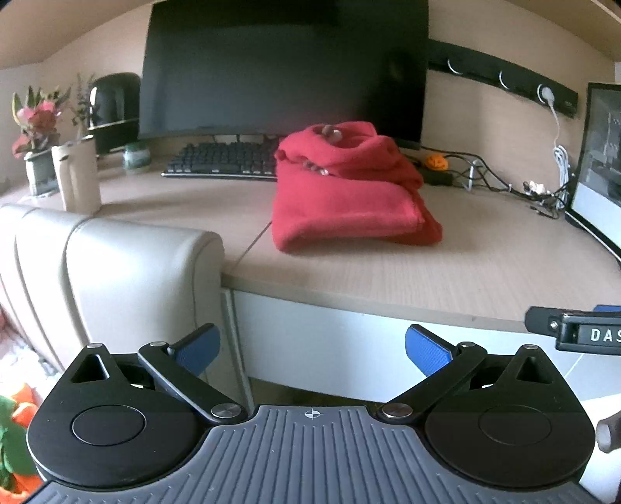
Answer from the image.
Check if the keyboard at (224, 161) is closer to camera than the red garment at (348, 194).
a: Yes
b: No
b
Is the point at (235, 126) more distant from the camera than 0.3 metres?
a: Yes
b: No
a
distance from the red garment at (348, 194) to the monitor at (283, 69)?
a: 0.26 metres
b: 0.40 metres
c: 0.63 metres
b
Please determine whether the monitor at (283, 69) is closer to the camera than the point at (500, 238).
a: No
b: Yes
a
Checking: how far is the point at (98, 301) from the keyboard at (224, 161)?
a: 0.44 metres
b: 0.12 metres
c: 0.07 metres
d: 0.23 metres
a
